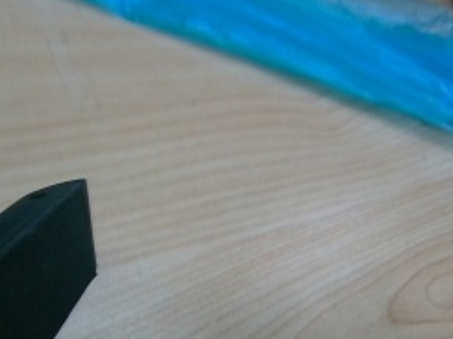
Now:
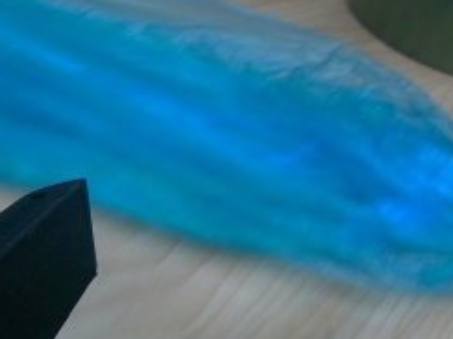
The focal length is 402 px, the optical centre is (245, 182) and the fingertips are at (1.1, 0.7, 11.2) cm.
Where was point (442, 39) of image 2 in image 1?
out of view
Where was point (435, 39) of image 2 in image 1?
out of view
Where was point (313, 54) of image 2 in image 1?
[423, 16]
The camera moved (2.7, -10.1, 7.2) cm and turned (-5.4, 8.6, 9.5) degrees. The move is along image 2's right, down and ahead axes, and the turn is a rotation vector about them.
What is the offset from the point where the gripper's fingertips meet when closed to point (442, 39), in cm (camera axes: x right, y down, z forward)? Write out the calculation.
In image 1: out of view, so can't triangulate
Estimated depth ≈ 27.9 cm
Right of the camera = (x - centre x) × depth / focal length = (442 - 245) × 27.9 / 402 = 13.7 cm
Down from the camera = (y - centre y) × depth / focal length = (39 - 182) × 27.9 / 402 = -9.9 cm
Offset = (right, down, depth) - fingertips = (13.7, -9.9, 27.9) - (1.1, 0.7, 11.2) = (12.6, -10.6, 16.7) cm
Would the fingertips close on that exact spot? no
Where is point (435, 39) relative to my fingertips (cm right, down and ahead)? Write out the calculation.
In image 1: out of view, so can't triangulate
Estimated depth ≈ 28.1 cm
Right of the camera ≈ 13.4 cm
Down from the camera ≈ -10.1 cm
Offset = (right, down, depth) - fingertips = (13.4, -10.1, 28.1) - (1.1, 0.7, 11.2) = (12.3, -10.8, 16.9) cm
Would the fingertips close on that exact spot? no
